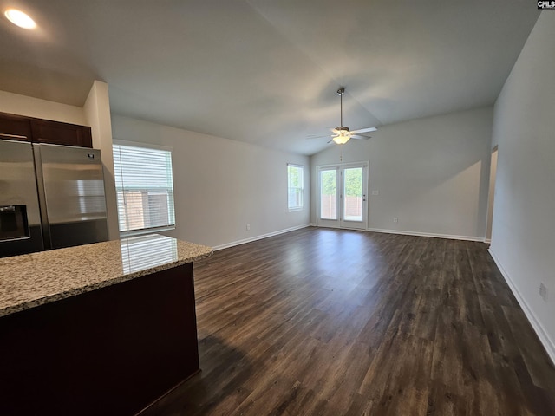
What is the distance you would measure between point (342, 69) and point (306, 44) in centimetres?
80

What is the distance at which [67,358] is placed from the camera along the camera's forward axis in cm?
111

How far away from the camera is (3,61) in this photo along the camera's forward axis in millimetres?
2189

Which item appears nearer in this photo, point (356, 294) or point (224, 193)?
point (356, 294)

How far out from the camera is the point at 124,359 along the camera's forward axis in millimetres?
1298

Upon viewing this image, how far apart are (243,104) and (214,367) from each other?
3.64 metres

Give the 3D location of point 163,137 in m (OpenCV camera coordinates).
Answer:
(-1.99, -1.23, 4.01)

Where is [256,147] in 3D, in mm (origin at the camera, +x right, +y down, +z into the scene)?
(-534, -1516, 5789)

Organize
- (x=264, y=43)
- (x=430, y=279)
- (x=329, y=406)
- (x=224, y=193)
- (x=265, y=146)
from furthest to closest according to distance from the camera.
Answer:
(x=265, y=146) → (x=224, y=193) → (x=430, y=279) → (x=264, y=43) → (x=329, y=406)

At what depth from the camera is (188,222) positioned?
440 centimetres

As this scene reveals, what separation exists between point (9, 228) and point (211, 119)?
2972 millimetres

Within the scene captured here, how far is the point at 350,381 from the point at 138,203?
3732 mm

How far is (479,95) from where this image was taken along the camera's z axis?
169 inches

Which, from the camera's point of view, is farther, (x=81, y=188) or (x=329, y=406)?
(x=81, y=188)

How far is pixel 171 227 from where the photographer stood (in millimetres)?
4125

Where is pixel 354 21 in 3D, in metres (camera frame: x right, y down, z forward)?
(0.80, -1.95, 2.41)

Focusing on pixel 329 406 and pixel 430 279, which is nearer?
pixel 329 406

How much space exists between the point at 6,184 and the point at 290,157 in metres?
5.72

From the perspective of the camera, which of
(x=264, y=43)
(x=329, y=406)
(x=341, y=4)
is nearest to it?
(x=329, y=406)

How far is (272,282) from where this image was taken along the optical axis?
317cm

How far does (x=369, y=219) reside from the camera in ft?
21.5

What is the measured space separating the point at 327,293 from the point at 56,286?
2486 mm

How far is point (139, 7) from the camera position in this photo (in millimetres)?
1981
